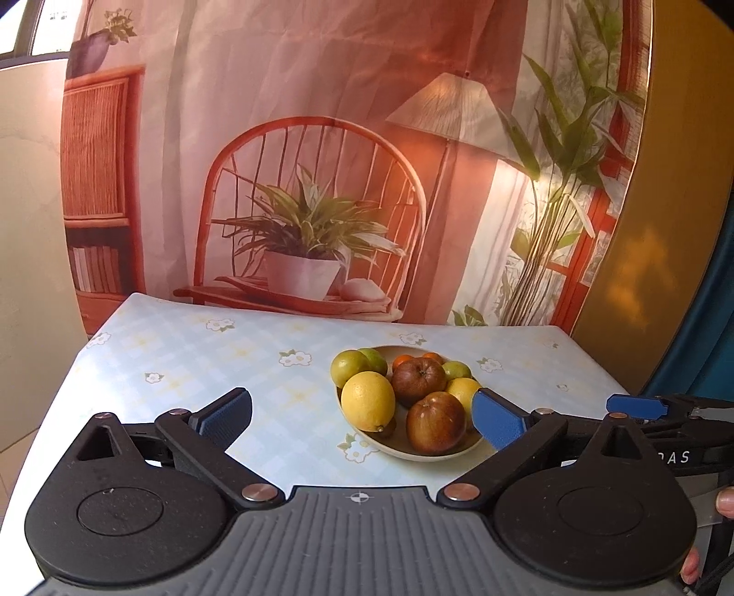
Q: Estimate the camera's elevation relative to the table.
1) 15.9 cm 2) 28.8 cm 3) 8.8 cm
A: 2) 28.8 cm
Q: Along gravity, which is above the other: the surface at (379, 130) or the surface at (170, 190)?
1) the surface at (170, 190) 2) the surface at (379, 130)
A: 2) the surface at (379, 130)
